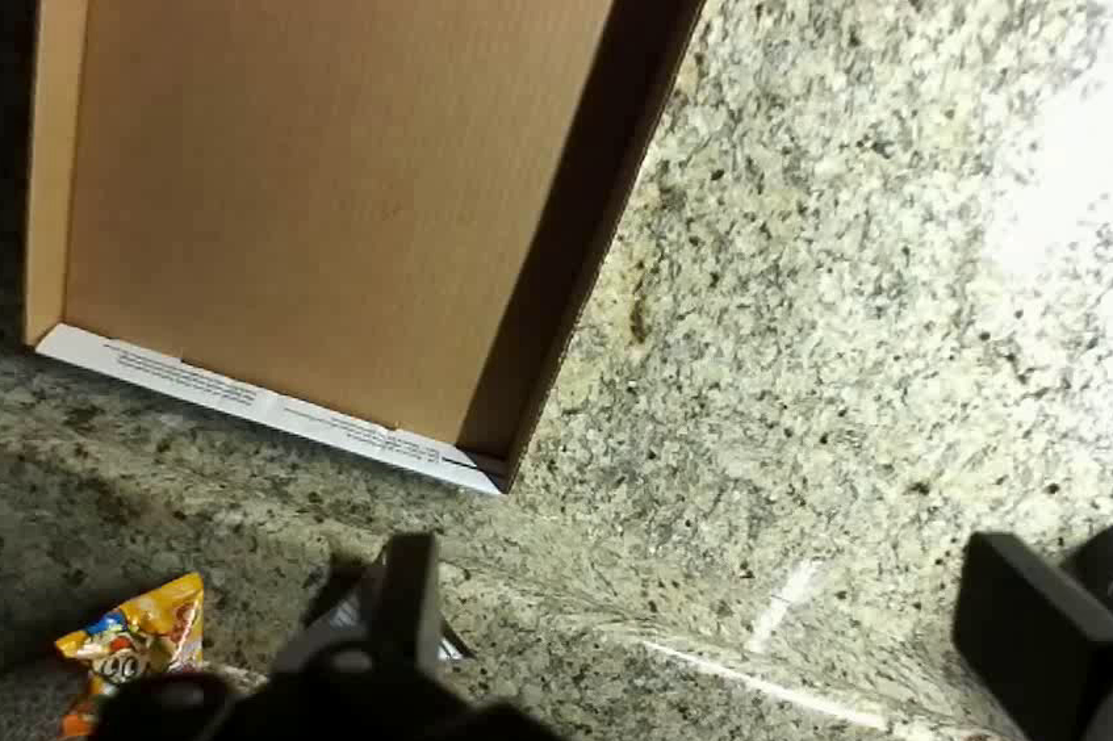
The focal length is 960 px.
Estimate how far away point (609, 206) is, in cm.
57.9
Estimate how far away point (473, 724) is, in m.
0.096
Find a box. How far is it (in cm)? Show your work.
Pixel: (335, 168)
Edges: (29, 226), (606, 246)
Size in pixels = √((606 - 29)² + (246 - 226)²) = 577 px
True size ≈ 34.7 cm
Distance = focal length · true size / size in pixels = 960 · 34.7 / 577 = 57.7 cm
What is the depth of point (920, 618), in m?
0.749
